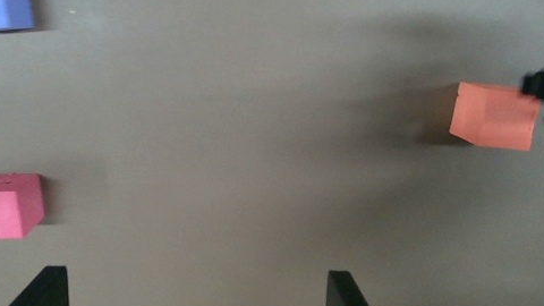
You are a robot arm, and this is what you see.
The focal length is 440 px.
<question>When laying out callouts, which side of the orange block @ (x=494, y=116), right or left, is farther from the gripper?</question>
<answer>right</answer>
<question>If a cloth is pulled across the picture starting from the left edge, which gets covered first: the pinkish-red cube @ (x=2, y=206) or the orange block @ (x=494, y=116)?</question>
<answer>the pinkish-red cube</answer>
